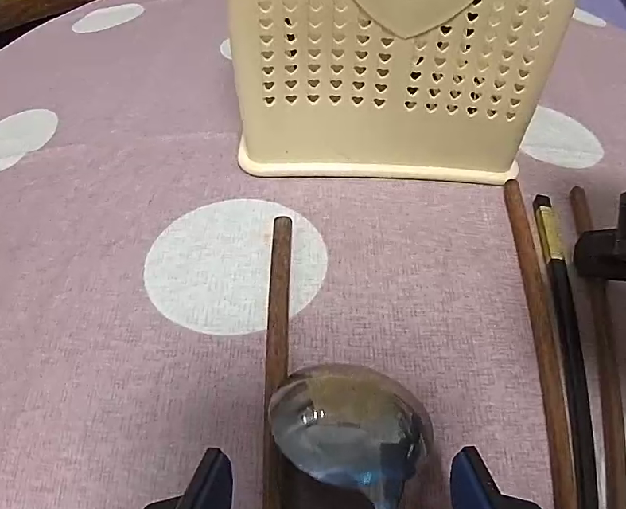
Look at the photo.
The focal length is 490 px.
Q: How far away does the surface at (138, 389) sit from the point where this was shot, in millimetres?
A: Looks like 149 mm.
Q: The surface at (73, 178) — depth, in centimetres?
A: About 22.6 cm from the camera.
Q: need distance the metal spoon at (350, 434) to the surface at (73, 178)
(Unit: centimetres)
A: Just about 18.9 cm.
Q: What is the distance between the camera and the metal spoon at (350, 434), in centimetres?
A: It's roughly 12.0 cm from the lens.
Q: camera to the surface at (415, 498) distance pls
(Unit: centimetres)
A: 12.5 cm.
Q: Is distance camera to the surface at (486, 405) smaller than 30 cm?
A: Yes
